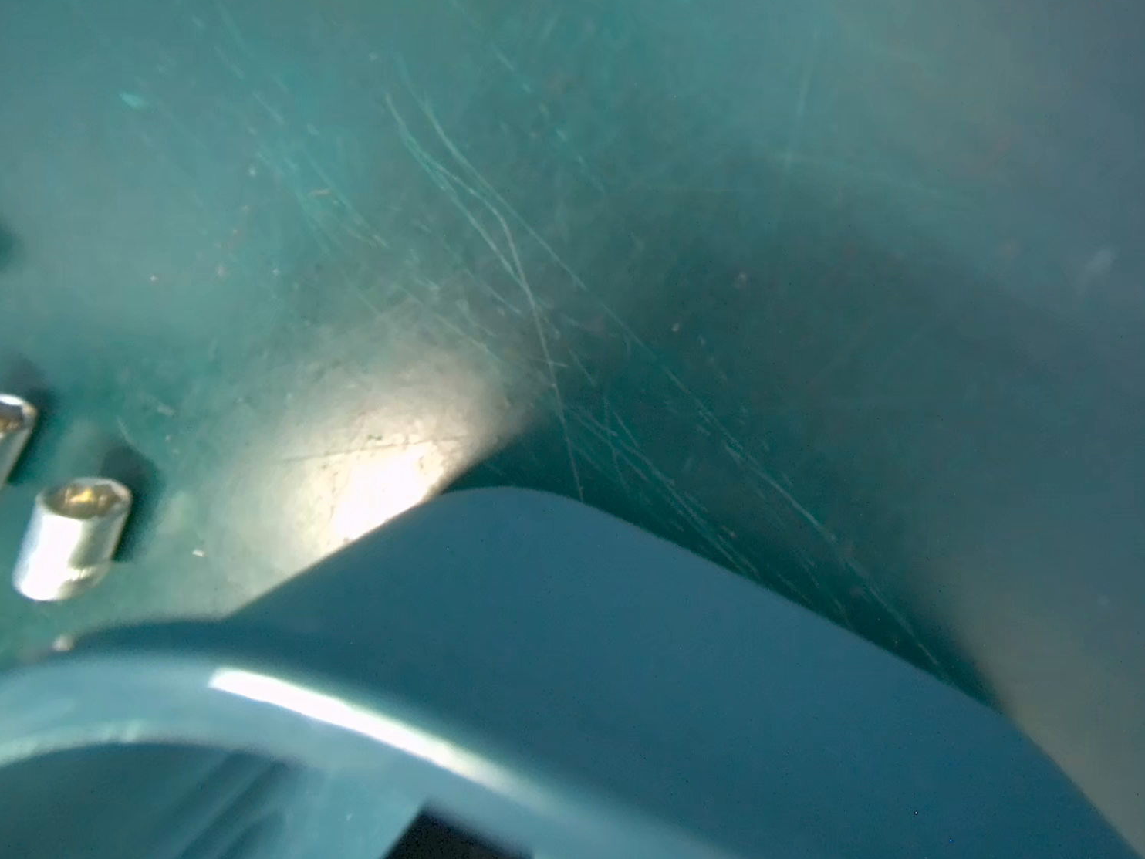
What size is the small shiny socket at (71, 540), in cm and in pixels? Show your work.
Actual size: about 2.6 cm
Edge pixels: (52, 601), (92, 477)
Apparent size = sqrt((92 - 52)^2 + (601 - 477)^2) = 130 px
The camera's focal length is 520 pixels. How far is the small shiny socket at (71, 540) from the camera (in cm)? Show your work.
Depth = focal length * actual size / apparent size = 520 * 2.6 / 130 = 10.4 cm
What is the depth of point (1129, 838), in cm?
9.3
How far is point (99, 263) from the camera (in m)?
0.103
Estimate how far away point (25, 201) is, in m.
0.103
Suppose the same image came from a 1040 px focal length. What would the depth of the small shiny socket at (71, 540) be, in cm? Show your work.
Depth = focal length * actual size / apparent size = 1040 * 2.6 / 130 = 20.8 cm
